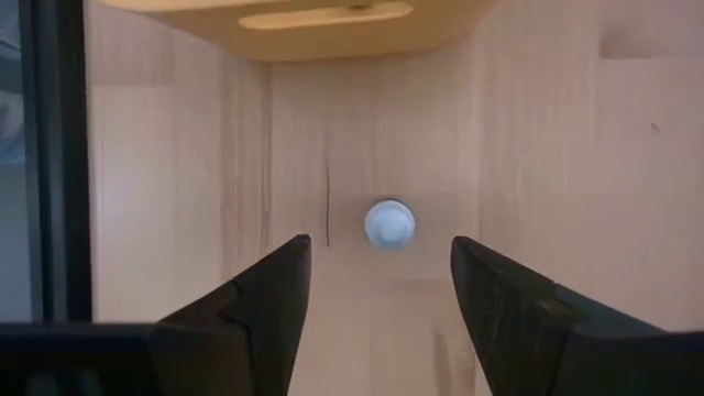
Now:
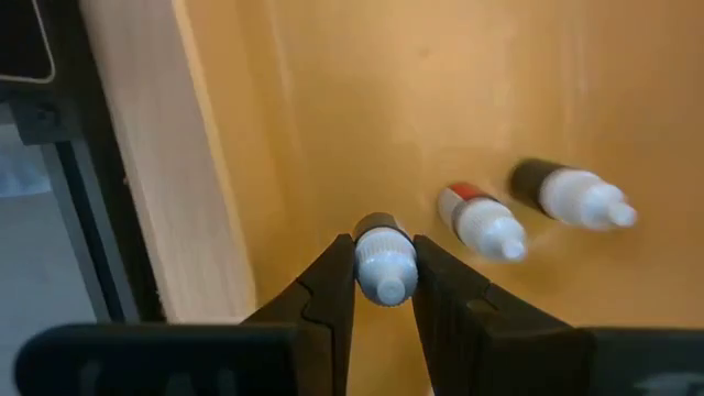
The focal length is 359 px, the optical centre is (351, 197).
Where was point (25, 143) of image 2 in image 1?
out of view
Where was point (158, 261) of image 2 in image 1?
[87, 23]
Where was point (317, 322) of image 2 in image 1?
on the gripper
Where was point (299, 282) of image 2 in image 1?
on the gripper
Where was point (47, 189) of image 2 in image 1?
out of view
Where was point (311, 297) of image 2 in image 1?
on the gripper
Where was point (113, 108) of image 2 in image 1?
out of view
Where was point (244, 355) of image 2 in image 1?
on the gripper
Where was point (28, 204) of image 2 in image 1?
out of view
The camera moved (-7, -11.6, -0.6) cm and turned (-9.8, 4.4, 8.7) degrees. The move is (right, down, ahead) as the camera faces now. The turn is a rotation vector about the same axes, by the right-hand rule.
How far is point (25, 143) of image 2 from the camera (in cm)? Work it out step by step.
In image 1: out of view, so can't triangulate
Depth ≈ 13.3 cm
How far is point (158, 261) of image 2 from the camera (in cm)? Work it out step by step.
In image 1: (87, 23)
Lens distortion: small
Without the rotation = (87, 23) rotated by (9.8, -4.4, -8.7) degrees = (-22, -22)
Shift in y = -22 − 261 = -283 px
Pixels from centre = -22 − 197 = -219 px
Depth = (focal length × move down − pixels from centre × move ahead) ÷ shift = (359 × (-11.6) − (-219) × (-0.6)) ÷ (-283) = (-4164.4 − 131.4) ÷ (-283) = -4295.8 ÷ (-283) = 15.2 cm
